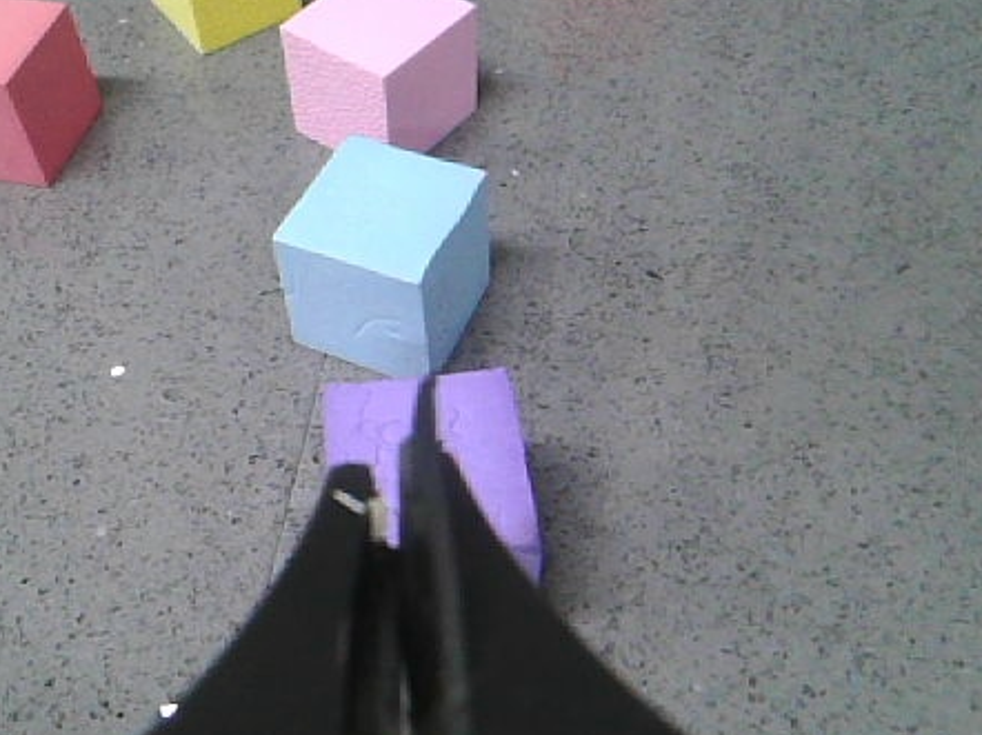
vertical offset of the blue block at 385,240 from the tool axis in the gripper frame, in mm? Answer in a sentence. Go 61 millimetres down.
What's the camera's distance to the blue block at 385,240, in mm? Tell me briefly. About 378 millimetres.
